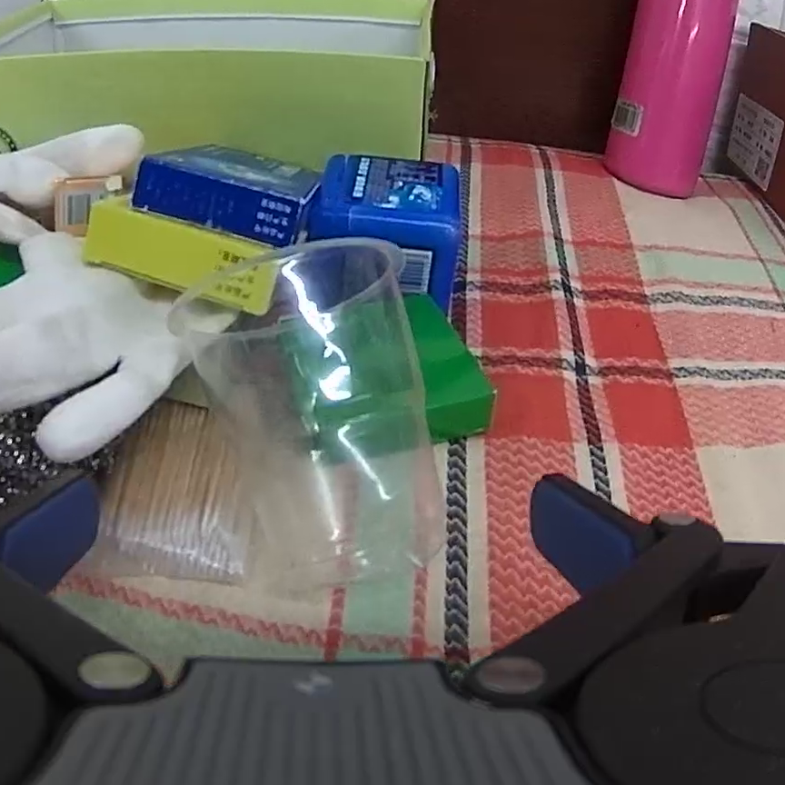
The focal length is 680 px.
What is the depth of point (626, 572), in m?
0.073
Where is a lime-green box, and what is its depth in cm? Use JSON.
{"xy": [302, 78], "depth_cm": 28.8}
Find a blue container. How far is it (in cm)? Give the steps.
Location: (236, 193)
Opposite edges: (139, 165), (306, 212)
Span in pixels = √((306 - 139)² + (212 - 165)²) = 173 px
Real span ≈ 5.7 cm
Distance from the camera = focal length · real span / span in pixels = 680 · 5.7 / 173 = 22.4 cm
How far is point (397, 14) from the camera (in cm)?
40.4
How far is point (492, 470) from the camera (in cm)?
21.6
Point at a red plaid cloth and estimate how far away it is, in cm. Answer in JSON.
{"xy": [665, 352], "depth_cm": 26.0}
